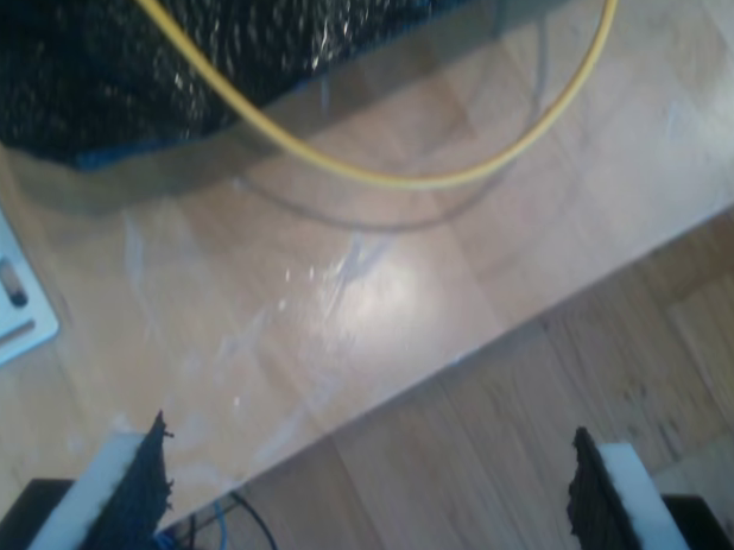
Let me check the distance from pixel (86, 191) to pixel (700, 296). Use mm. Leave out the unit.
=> 1207
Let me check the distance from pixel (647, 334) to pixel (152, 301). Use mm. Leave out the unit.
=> 1109
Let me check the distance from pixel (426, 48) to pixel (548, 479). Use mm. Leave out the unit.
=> 1004
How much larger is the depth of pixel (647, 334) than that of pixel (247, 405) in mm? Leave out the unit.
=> 915
